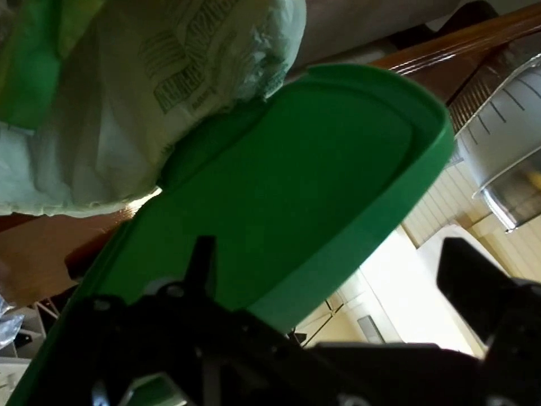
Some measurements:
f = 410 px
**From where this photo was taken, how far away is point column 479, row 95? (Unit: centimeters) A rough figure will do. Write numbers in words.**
Sixty-nine centimetres

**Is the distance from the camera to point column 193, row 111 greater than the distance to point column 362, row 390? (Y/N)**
Y

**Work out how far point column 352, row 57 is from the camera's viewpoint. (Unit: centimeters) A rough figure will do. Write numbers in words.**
Seventy-seven centimetres

